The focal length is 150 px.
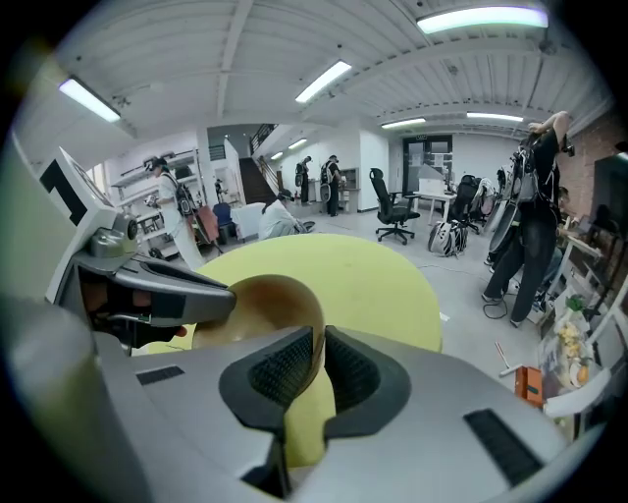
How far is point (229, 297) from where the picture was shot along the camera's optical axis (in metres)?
0.135

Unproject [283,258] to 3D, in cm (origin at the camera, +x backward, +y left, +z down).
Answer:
(-42.9, 10.5, 0.8)

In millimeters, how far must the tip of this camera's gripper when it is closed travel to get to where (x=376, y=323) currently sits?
155

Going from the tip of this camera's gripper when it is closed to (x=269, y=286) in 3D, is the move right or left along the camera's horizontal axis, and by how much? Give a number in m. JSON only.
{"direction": "left", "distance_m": 0.043}

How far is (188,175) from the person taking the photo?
210.6 centimetres

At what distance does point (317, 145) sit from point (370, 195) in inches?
105.10

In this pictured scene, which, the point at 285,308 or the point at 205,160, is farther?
the point at 205,160

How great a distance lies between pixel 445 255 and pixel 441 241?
0.246 meters

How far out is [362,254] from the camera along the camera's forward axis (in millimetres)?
408

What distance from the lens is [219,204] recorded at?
9.357 ft

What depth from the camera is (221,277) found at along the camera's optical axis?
36.6 centimetres

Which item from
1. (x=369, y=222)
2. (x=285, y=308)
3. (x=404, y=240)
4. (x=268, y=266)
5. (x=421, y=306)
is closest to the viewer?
(x=285, y=308)

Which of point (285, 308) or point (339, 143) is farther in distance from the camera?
point (339, 143)

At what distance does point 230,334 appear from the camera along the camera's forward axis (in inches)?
5.60

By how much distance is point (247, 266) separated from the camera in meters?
0.403

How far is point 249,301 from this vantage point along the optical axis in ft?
0.474

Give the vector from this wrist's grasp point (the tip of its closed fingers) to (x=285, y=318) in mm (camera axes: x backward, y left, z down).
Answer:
(-44, 29, 14)

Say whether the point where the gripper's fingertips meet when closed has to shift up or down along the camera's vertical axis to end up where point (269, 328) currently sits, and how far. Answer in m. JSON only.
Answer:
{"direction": "down", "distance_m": 0.026}

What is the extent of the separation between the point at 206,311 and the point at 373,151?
5.412 m

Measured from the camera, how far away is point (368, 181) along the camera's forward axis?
4.235 m

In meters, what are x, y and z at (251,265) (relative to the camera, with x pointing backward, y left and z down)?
(-0.403, 0.192, 0.028)

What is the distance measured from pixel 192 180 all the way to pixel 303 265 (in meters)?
3.449

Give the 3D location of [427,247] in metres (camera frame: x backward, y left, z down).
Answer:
(-2.067, -1.723, -0.144)

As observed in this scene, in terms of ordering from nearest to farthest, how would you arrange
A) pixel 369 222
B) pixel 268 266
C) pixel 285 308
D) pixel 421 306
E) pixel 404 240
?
pixel 285 308 → pixel 421 306 → pixel 268 266 → pixel 404 240 → pixel 369 222

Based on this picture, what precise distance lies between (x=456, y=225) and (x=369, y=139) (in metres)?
3.742

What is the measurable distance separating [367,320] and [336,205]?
13.713 ft

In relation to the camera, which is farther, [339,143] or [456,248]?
[339,143]
